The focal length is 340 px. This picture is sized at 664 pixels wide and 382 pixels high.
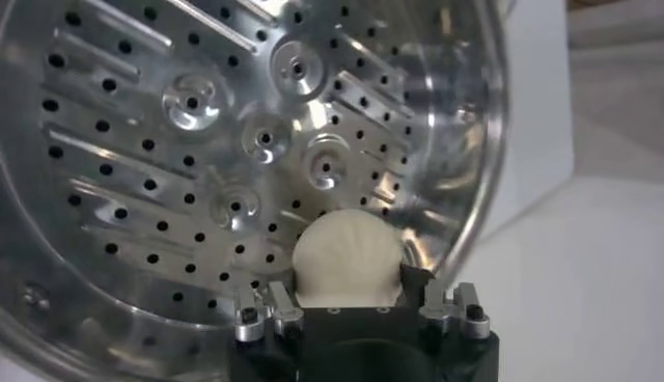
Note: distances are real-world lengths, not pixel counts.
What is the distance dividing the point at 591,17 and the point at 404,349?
4.384ft

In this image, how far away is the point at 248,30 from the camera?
0.213 m

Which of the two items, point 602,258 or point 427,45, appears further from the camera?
point 602,258

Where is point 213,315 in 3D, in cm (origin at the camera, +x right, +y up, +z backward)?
(-9.0, -8.7, -25.1)

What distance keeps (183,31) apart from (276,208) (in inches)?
4.95

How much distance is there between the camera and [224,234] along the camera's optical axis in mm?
240

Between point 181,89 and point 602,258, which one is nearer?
point 181,89

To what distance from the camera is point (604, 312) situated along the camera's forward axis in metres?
0.408

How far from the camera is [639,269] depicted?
442 millimetres

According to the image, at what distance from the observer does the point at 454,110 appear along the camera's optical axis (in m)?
0.255

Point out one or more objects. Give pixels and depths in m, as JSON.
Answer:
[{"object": "holed basket floor", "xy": [209, 135], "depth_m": 0.219}, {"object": "bun", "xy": [346, 260], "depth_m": 0.227}]

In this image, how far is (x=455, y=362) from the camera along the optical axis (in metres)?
0.132

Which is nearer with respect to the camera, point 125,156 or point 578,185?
point 125,156

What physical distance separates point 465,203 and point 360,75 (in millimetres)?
124

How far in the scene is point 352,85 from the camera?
0.252 m

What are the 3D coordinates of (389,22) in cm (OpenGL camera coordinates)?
(4.0, 12.8, -24.9)

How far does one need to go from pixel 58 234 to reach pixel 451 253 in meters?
0.256

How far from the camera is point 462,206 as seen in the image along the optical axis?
259 millimetres
